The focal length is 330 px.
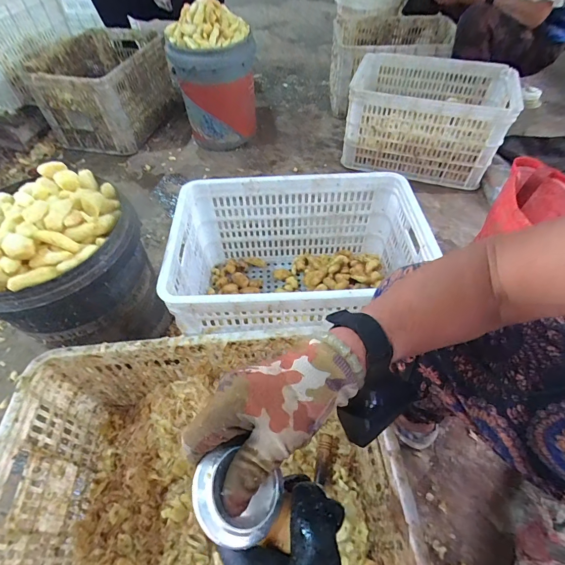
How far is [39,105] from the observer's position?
1194mm

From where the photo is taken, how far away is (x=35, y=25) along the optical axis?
1206mm

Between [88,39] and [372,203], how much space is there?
1.378 metres

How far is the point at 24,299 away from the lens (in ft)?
1.644

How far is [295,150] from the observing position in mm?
1315

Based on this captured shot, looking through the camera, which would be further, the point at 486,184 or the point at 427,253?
the point at 486,184

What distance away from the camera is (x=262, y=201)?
2.665 feet

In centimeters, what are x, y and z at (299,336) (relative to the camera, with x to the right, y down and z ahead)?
(2.7, 8.6, 52.8)

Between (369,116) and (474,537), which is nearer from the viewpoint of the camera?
(474,537)

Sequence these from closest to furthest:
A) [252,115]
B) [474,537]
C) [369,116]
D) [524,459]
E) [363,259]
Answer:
[524,459]
[474,537]
[363,259]
[369,116]
[252,115]

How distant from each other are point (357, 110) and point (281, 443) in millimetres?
1114

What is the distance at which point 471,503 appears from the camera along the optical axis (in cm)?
61.9

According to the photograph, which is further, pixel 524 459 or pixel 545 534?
pixel 545 534

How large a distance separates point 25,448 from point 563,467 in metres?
0.699

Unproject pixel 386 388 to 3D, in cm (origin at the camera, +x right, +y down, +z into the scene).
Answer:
(8.3, 8.4, 26.5)

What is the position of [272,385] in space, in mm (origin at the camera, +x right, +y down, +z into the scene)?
(-7, 71, 227)

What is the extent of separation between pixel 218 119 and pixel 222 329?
954 mm

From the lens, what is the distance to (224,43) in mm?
1059

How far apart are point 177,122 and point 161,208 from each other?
517 mm

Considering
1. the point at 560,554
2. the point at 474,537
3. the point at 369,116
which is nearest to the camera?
the point at 560,554

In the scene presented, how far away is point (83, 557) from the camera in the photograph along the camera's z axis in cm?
55.4

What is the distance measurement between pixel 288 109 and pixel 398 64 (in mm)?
481

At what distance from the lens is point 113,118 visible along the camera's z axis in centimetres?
117.6
